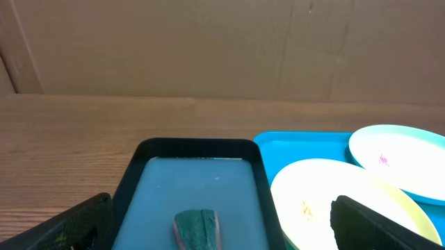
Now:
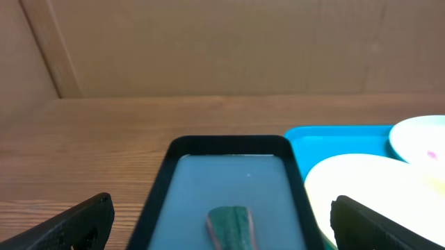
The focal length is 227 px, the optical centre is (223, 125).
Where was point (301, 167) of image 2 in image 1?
[268, 171]
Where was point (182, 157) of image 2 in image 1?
[150, 159]
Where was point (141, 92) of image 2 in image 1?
[110, 91]
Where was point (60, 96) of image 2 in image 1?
[16, 91]
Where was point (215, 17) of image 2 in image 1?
[190, 20]
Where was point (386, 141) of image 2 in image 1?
[346, 147]
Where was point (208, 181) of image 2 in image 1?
[176, 184]
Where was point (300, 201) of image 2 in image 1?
[266, 203]
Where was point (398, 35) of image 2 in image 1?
[359, 49]
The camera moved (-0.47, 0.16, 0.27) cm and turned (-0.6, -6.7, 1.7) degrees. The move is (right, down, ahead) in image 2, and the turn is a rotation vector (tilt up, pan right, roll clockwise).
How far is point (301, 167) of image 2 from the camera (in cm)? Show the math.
Same point in image 1: (268, 171)
Lens distortion: small
Corrected for the turn = (268, 171) rotated by (0.6, 6.7, -1.7) degrees = (298, 168)
Parallax in x = 298 - 301 = -3 px, too small to triangulate
Depth by eye ~ 34.9 cm
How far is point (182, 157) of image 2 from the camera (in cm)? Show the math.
Same point in image 1: (150, 159)
Lens distortion: small
Corrected for the turn = (150, 159) rotated by (0.6, 6.7, -1.7) degrees = (179, 157)
Parallax in x = 179 - 182 = -3 px, too small to triangulate
Depth by eye ~ 37.9 cm
